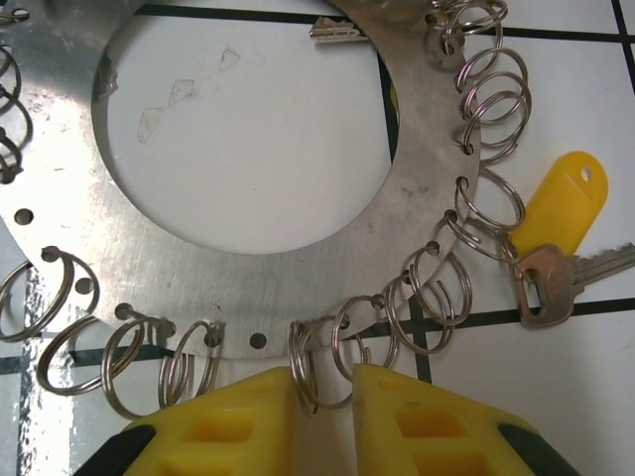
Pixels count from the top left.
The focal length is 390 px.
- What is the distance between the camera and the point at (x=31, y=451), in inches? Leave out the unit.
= 3.5
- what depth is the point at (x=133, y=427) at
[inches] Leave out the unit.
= 2.5
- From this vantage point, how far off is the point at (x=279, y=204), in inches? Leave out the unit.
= 4.4
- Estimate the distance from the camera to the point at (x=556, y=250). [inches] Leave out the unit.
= 4.8
